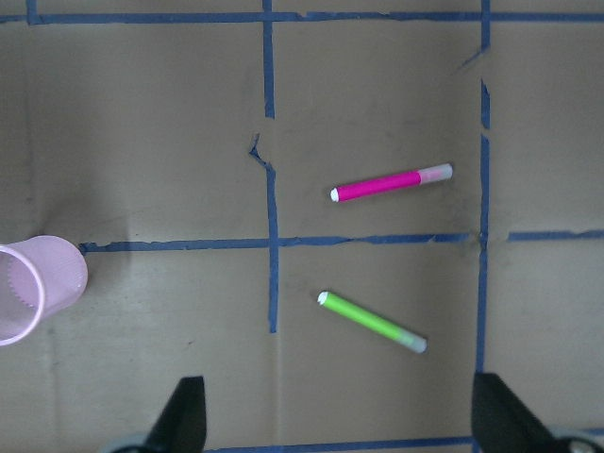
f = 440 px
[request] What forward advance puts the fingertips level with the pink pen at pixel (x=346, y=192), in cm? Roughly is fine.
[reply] 32
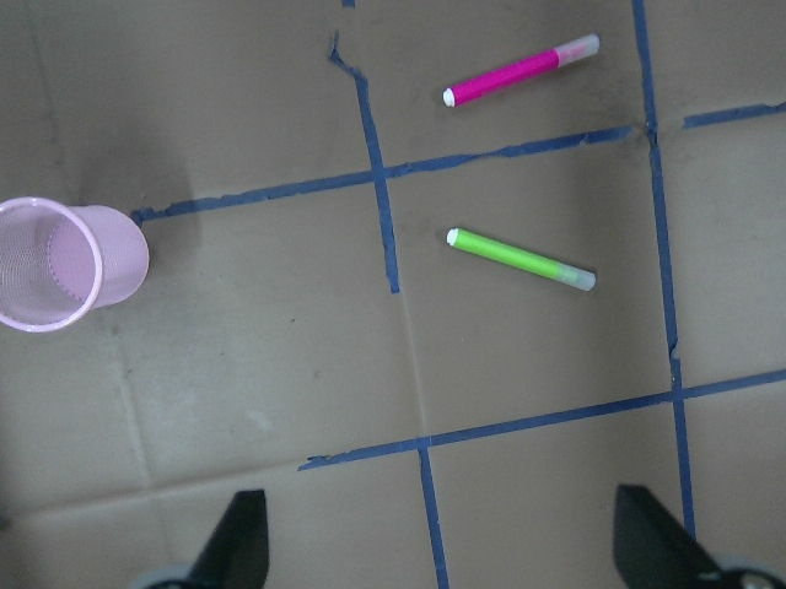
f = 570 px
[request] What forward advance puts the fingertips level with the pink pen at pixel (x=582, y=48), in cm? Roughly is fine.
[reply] 34
